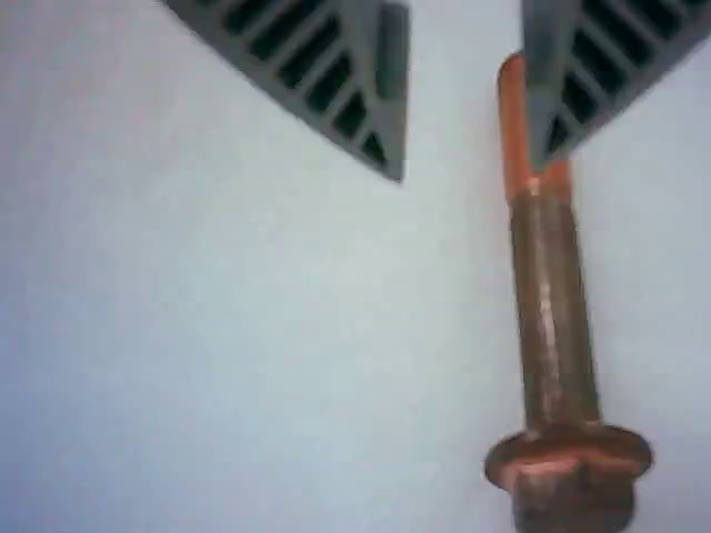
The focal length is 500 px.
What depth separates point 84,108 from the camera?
0.455ft

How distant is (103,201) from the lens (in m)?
0.152

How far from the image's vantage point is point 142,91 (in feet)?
0.447

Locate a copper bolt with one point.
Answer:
(551, 310)

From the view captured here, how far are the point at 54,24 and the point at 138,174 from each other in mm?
42

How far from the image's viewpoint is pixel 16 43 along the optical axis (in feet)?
0.429

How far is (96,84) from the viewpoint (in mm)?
135

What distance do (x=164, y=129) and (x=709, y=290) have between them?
177 mm

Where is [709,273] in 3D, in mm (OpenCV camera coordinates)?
(117, 4, 162)

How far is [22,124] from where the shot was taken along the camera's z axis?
0.463ft

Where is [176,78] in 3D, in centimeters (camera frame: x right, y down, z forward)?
(-4.4, -4.8, 13.4)

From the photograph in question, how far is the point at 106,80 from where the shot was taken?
0.443 feet

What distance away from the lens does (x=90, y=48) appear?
131mm

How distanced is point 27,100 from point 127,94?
2.8cm
